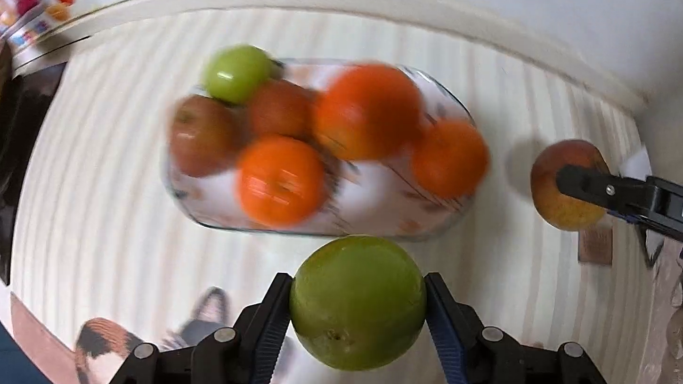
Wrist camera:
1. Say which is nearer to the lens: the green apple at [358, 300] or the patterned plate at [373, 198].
The green apple
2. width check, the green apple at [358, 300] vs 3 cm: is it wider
Yes
